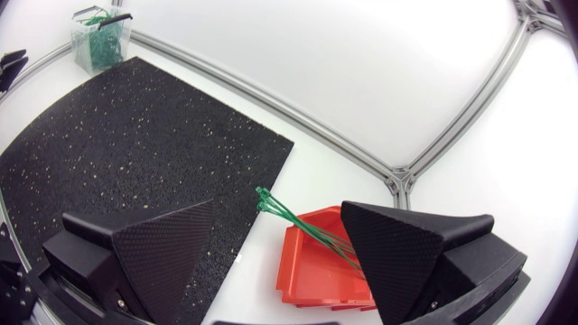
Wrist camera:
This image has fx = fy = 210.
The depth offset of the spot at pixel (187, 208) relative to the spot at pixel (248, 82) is -511 mm.
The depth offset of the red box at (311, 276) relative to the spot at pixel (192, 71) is -265 mm.
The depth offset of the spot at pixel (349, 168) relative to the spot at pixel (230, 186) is 198 mm.
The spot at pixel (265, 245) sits 331 mm from the camera.
